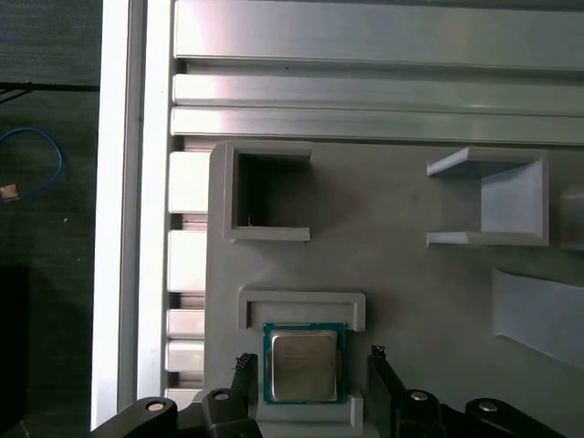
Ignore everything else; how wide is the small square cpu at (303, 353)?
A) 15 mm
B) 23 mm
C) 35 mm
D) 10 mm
C) 35 mm
